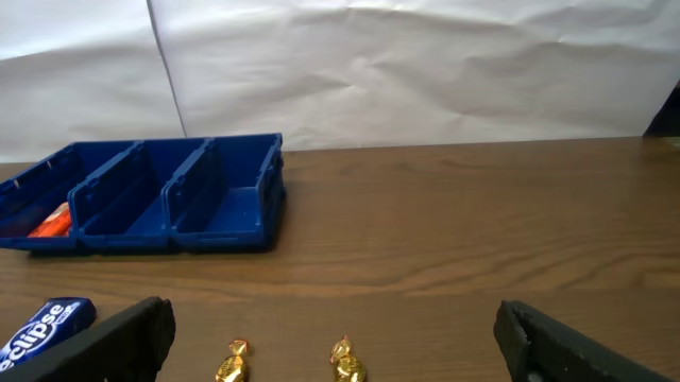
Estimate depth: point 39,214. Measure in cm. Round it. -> Looks like 40cm.
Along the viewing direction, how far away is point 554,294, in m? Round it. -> The camera is 0.31m from point 554,294.
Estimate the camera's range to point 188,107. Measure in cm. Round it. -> Somewhere near 55cm.
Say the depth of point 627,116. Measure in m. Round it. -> Estimated at 0.58m.
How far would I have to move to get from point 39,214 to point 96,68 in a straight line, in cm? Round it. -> It's about 25cm.
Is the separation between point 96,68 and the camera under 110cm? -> yes
